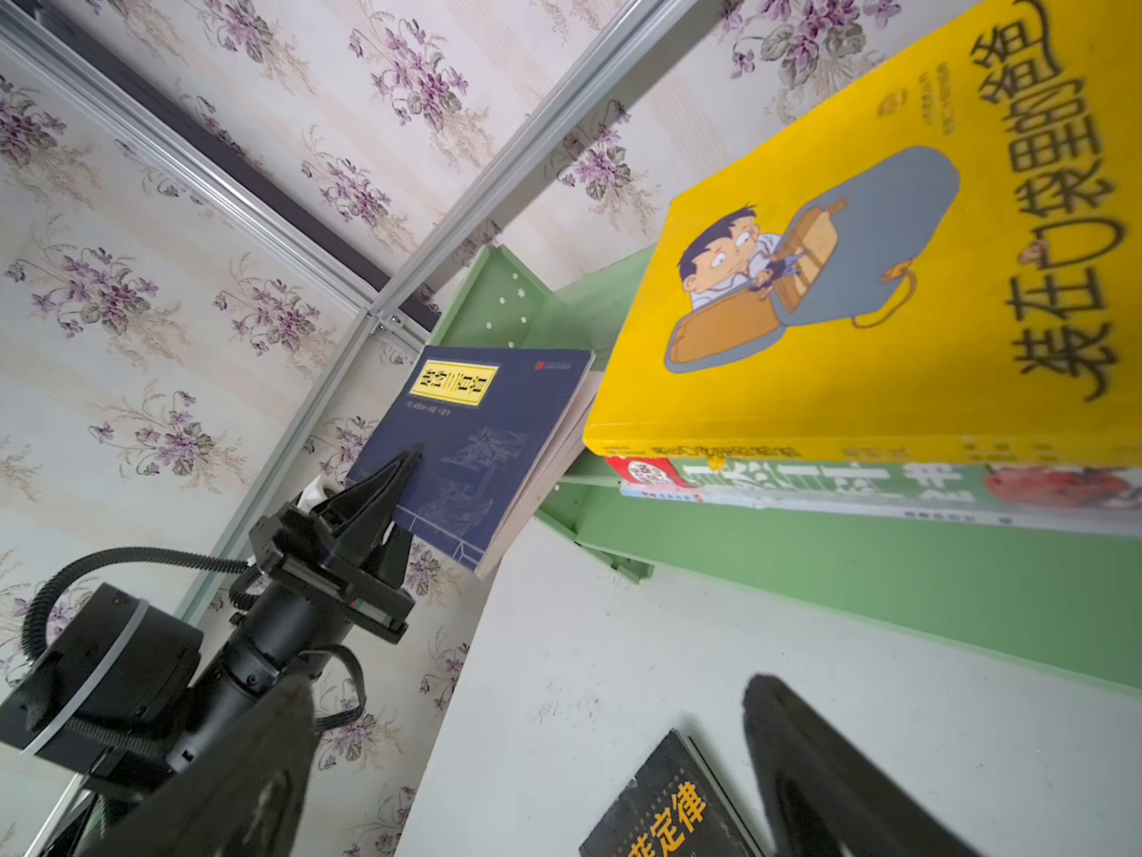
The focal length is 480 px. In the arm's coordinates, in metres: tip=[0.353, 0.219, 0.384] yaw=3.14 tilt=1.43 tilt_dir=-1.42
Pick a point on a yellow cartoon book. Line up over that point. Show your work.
Yellow cartoon book: pixel (923, 287)
Going straight down, the gripper lands at: (706, 783)
Error right in the picture ≈ 0.109 m
Error up in the picture ≈ 0.086 m
Picture right, in the arm's axes = (cos(yaw), sin(yaw)) = (cos(3.14), sin(3.14)) = (-1.000, 0.002)
Picture up, in the arm's axes = (-sin(yaw), cos(yaw)) = (-0.002, -1.000)
Move = error right * picture right + error up * picture up = 0.109 * (-1.000, 0.002) + 0.086 * (-0.002, -1.000) = (-0.109, -0.086) m
New position = tip + move = (0.353, 0.219) + (-0.109, -0.086) = (0.244, 0.133) m
Distance to move = sqrt((-0.109)^2 + (-0.086)^2) = 0.139 m
Already lined up (within 0.02 m)? 0.139 >= 0.02, so no
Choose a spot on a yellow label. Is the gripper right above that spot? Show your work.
Yellow label: pixel (452, 382)
Going straight down, the gripper lands at: (706, 783)
Error right in the picture ≈ -0.106 m
Error up in the picture ≈ 0.251 m
Picture right, in the arm's axes = (cos(yaw), sin(yaw)) = (cos(3.14), sin(3.14)) = (-1.000, 0.002)
Picture up, in the arm's axes = (-sin(yaw), cos(yaw)) = (-0.002, -1.000)
Move = error right * picture right + error up * picture up = -0.106 * (-1.000, 0.002) + 0.251 * (-0.002, -1.000) = (0.105, -0.251) m
New position = tip + move = (0.353, 0.219) + (0.105, -0.251) = (0.458, -0.032) m
Distance to move = sqrt(0.105^2 + (-0.251)^2) = 0.272 m
Lined up (within 0.02 m)? 0.272 >= 0.02, so no
